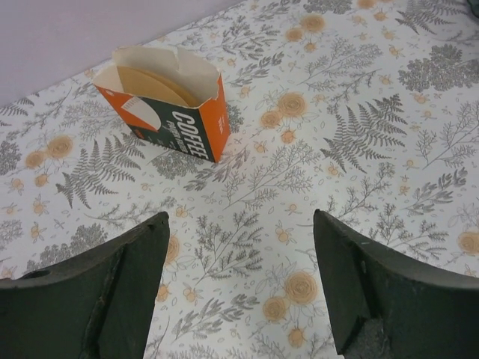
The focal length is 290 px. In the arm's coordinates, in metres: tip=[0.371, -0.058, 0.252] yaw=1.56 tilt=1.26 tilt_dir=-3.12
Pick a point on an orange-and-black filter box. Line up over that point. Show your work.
Orange-and-black filter box: at (167, 93)
Where the gripper would land: (261, 267)
Gap right in the image ~ -0.106 m
Gap up in the image ~ 0.198 m
Image right, in the arm's axes = (cos(yaw), sin(yaw)) = (cos(1.56), sin(1.56)) = (0.011, 1.000)
Image up, in the arm's axes = (-sin(yaw), cos(yaw)) = (-1.000, 0.011)
Move = gap right * image right + gap up * image up = -0.106 * (0.011, 1.000) + 0.198 * (-1.000, 0.011) = (-0.199, -0.104) m
Goal = tip + move = (0.371, -0.058) + (-0.199, -0.104) = (0.172, -0.162) m
Length of the move = sqrt((-0.199)**2 + (-0.104)**2) = 0.225 m
Lined up before moving (within 0.02 m)? 0.225 >= 0.02, so no
